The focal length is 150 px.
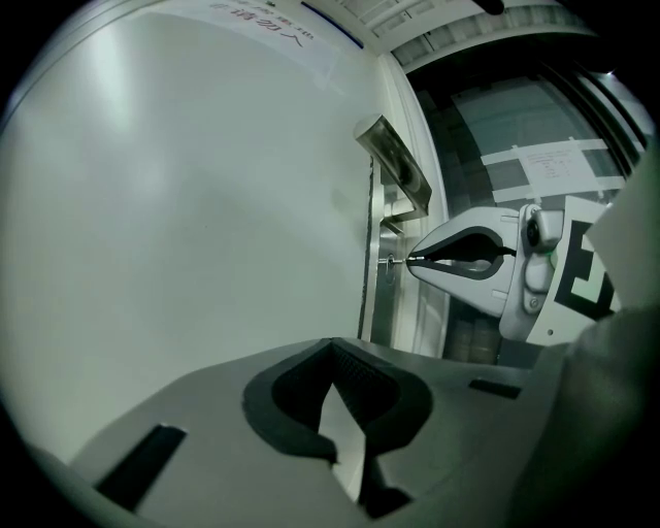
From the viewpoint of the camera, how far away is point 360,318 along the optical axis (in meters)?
0.163

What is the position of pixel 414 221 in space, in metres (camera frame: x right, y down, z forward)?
(0.128, -0.065, 0.220)

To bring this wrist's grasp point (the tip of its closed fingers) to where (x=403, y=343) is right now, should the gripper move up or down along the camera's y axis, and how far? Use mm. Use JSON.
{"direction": "down", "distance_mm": 63}

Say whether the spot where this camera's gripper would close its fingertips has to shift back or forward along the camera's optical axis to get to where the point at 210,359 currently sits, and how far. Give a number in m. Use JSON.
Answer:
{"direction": "back", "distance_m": 0.038}

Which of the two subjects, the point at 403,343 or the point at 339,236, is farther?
the point at 403,343

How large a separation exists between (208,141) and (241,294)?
0.349ft

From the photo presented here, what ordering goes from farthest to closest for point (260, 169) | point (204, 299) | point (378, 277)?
point (378, 277) → point (260, 169) → point (204, 299)

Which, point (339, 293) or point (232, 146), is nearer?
point (232, 146)

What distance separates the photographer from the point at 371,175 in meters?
0.187

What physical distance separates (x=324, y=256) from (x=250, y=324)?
7.9 cm

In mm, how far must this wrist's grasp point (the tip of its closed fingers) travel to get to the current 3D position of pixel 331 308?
31

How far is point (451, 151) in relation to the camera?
437mm

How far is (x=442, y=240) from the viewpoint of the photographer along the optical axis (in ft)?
0.431

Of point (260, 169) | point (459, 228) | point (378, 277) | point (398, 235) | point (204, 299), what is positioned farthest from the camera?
point (398, 235)

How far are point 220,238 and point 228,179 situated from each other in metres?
0.040

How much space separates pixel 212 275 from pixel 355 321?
13.4 cm

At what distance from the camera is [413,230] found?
219 mm

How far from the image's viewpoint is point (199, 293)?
7.3cm

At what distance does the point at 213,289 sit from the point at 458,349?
546 mm

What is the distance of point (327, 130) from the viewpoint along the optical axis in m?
0.142

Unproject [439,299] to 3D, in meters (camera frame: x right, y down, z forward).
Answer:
(0.183, 0.062, 0.229)

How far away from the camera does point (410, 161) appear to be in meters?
0.106

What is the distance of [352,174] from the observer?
0.165m

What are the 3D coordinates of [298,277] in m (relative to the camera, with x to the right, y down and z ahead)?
(-0.025, 0.011, 0.117)

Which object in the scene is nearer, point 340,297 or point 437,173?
point 340,297

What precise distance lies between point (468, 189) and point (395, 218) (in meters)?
0.472

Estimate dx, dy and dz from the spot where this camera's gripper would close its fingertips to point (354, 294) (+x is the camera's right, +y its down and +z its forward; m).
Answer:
(0.016, -0.021, 0.048)
